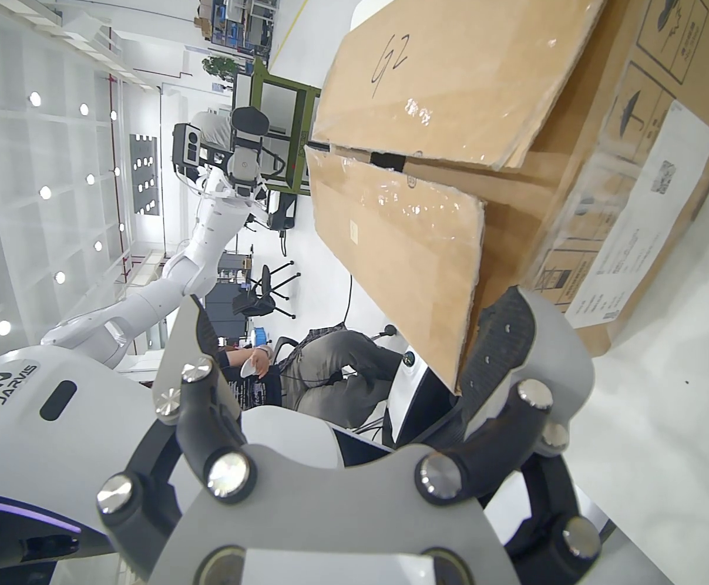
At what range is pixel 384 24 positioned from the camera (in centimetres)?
20.6

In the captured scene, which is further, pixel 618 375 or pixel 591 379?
pixel 618 375

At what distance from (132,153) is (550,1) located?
24.950 feet

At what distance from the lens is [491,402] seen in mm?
76

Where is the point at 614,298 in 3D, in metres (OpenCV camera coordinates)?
(0.174, 0.004, 0.178)

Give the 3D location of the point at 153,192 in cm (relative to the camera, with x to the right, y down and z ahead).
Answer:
(-429.3, -212.5, 566.5)

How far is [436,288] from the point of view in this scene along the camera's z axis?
153 mm

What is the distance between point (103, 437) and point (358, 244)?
43.7cm

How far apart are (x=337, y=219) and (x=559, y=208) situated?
0.659ft

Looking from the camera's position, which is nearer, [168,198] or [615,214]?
[615,214]

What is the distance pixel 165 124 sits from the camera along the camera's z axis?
5.382 m

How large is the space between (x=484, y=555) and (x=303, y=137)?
205.8 cm

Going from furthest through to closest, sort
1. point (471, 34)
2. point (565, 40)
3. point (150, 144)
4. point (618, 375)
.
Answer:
point (150, 144) → point (618, 375) → point (471, 34) → point (565, 40)

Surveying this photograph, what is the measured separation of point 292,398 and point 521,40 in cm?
128.8

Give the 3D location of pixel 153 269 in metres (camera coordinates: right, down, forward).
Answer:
(-4.269, -0.475, 5.741)

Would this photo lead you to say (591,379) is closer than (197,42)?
Yes

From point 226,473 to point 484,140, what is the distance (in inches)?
5.53

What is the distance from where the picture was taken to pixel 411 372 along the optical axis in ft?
2.834

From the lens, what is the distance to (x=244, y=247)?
15.347 ft

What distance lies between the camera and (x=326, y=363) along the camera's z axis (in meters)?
1.157

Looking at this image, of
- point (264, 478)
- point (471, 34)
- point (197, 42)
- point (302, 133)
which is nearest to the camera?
point (264, 478)

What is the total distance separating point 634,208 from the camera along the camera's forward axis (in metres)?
0.133

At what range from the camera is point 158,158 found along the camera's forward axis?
5491mm
